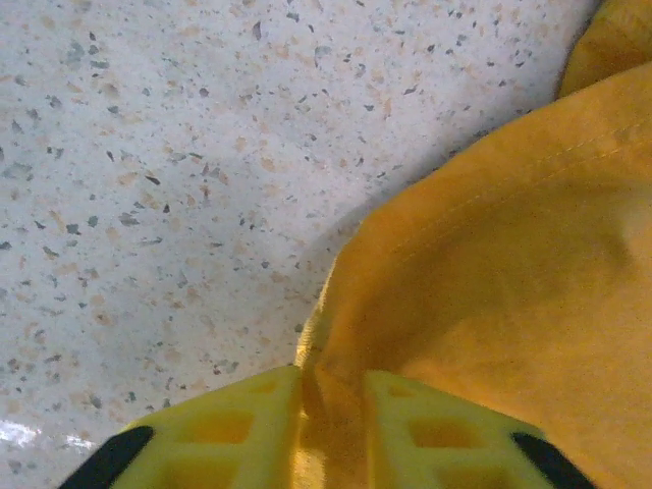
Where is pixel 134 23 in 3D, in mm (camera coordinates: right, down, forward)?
(-45, -52, 93)

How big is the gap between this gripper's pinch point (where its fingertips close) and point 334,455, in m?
0.02

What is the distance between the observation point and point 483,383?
0.370 feet

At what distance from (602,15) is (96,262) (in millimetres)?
166

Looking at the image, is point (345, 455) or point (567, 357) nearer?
point (345, 455)

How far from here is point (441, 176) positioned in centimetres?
11.1

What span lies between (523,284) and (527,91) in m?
0.06

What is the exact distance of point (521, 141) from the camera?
4.38 inches

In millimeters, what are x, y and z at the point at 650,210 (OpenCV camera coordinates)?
(97, -10, 117)

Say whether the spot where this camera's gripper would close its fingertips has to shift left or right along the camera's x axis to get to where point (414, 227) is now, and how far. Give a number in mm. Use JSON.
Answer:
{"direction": "right", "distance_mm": 23}

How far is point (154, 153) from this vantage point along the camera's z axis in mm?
97

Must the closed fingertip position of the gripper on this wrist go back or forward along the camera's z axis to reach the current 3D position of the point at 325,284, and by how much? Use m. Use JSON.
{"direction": "forward", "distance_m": 0.018}

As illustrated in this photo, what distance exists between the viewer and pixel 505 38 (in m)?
0.12

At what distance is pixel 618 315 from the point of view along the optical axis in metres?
0.12

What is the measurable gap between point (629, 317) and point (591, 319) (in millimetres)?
13

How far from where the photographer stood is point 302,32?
0.10 m

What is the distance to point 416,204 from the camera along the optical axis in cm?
10.9

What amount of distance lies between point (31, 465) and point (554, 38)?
7.54 inches

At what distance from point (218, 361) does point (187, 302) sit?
1.8 cm

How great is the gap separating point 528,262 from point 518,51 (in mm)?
66

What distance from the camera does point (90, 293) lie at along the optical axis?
0.315 ft

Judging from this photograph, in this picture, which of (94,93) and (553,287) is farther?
(553,287)

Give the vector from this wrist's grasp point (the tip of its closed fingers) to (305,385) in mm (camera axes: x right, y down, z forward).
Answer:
(-6, 0, 2)

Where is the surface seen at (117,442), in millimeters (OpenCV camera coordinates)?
(-32, 30, 60)
